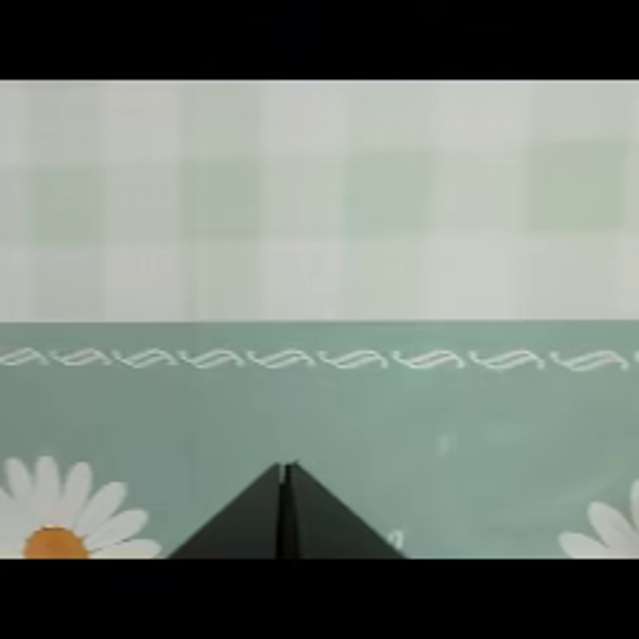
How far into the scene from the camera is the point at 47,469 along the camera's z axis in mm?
369

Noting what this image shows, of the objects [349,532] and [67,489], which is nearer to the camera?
[349,532]

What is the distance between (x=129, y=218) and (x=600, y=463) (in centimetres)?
26.0

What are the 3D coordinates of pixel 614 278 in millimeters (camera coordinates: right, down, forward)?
(152, -35, 295)

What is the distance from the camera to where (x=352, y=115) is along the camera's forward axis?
30.4cm

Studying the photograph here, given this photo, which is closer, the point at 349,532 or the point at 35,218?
the point at 349,532

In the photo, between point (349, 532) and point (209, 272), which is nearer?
point (349, 532)

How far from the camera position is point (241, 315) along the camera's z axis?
1.084 ft

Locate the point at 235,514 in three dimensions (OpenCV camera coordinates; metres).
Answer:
(-0.010, 0.037, 0.153)

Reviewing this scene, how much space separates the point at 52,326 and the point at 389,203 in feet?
0.614

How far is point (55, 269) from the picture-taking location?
34.4 centimetres

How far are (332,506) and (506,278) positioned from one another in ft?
0.611

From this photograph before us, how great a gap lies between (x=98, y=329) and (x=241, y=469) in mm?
106

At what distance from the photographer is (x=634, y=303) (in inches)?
11.63

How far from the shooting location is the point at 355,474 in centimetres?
33.7

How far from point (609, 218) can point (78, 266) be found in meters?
0.256

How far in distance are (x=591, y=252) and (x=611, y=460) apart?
9.9cm

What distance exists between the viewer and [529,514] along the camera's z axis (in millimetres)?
324

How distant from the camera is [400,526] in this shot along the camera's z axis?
0.338 meters

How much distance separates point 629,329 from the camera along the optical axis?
0.298 metres

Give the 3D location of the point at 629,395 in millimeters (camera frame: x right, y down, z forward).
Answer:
(162, 19, 303)
